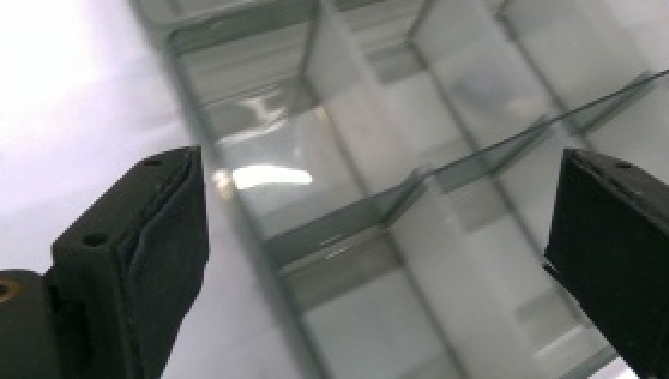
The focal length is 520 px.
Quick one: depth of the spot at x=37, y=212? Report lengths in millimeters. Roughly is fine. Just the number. 158
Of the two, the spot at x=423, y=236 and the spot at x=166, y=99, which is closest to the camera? spot at x=423, y=236
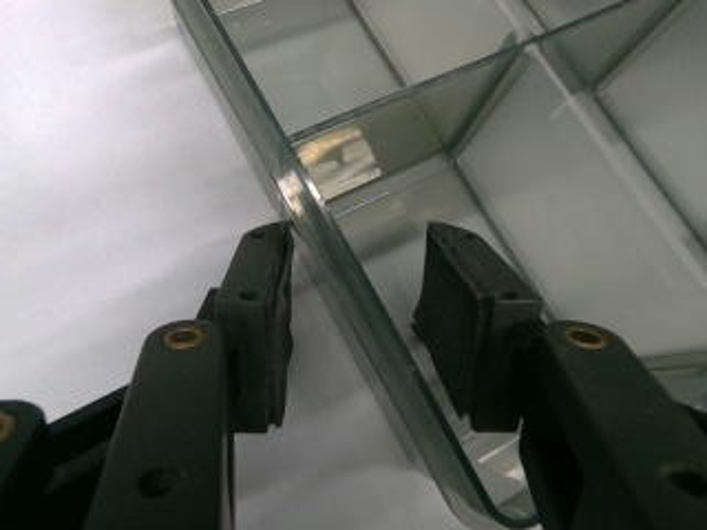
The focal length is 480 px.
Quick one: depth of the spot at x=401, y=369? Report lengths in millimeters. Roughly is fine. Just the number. 71
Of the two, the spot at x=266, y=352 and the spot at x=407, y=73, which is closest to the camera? spot at x=266, y=352
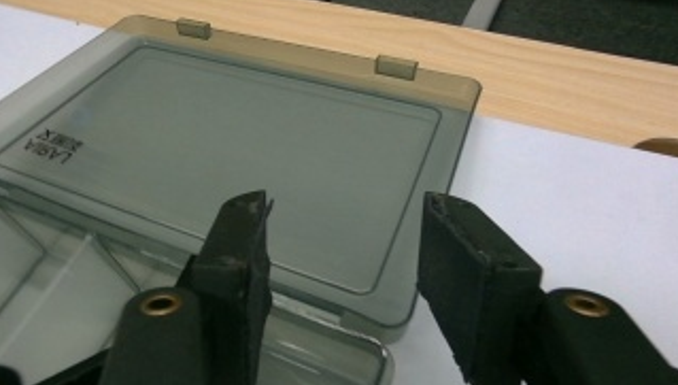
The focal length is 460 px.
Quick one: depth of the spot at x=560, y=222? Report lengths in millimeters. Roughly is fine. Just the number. 189
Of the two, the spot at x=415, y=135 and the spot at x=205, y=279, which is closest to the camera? spot at x=205, y=279
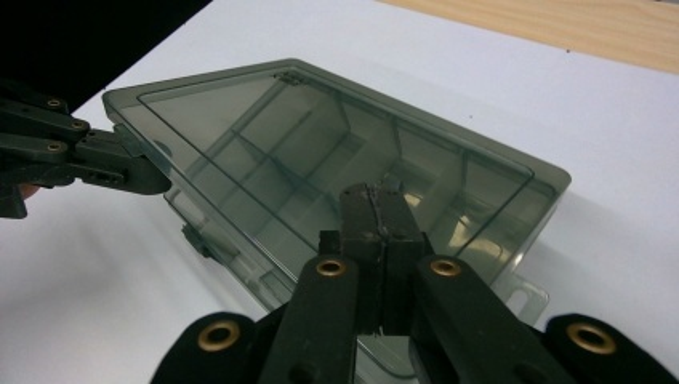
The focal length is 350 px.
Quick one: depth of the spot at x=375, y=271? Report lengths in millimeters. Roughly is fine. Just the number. 79
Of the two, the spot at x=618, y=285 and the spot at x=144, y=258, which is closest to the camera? spot at x=618, y=285
